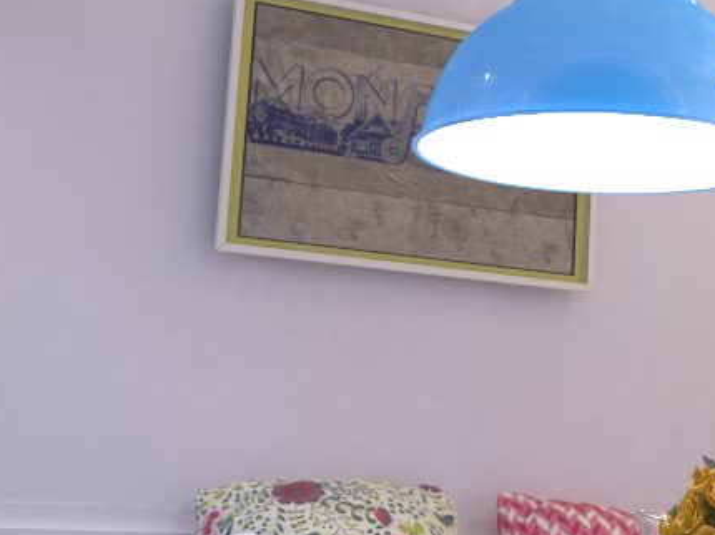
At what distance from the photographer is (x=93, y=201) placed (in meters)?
3.29

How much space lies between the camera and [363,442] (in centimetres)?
346

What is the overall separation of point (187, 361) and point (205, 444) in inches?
7.4

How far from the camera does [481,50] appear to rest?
2042mm

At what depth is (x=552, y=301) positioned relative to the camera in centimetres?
369

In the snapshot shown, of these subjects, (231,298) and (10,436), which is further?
(231,298)

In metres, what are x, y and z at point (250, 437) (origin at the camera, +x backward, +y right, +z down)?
(-3.37, -0.24, 0.38)

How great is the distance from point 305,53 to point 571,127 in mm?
1148

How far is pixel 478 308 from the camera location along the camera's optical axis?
3.61m

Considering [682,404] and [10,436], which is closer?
[10,436]

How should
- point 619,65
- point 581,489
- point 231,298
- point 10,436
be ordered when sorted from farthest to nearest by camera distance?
1. point 581,489
2. point 231,298
3. point 10,436
4. point 619,65

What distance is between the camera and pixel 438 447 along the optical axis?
139 inches

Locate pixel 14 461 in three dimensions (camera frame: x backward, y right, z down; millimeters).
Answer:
(-3174, -717, 405)

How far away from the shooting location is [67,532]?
3.18 metres

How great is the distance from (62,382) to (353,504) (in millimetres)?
677

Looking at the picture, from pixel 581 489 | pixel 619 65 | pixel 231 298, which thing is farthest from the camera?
pixel 581 489

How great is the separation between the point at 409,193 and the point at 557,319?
1.72ft

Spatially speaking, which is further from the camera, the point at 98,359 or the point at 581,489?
the point at 581,489

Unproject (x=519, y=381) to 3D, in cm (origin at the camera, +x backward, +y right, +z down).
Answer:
(-363, 40, 28)

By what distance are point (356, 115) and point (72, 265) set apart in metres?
0.74

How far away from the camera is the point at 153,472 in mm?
3278

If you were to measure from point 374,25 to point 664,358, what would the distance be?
3.75 feet

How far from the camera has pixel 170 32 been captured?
11.1 ft
